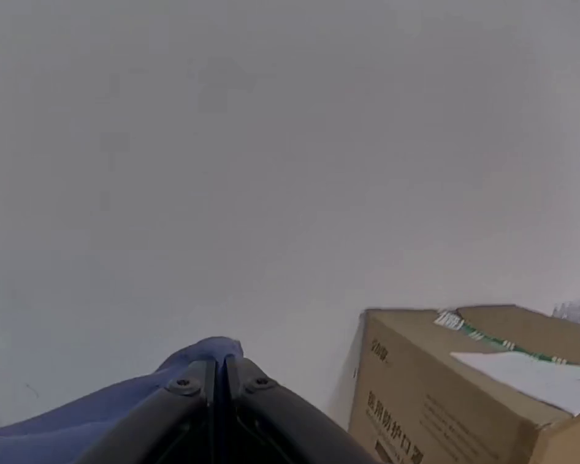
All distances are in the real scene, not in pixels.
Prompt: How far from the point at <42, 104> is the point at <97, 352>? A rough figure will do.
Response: 703 mm

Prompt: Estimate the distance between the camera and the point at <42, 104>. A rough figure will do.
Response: 743 mm

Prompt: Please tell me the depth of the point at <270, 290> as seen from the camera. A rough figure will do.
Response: 866 mm

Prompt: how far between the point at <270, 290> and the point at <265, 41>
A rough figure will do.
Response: 657 mm

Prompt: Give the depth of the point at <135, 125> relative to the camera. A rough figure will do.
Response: 795 mm

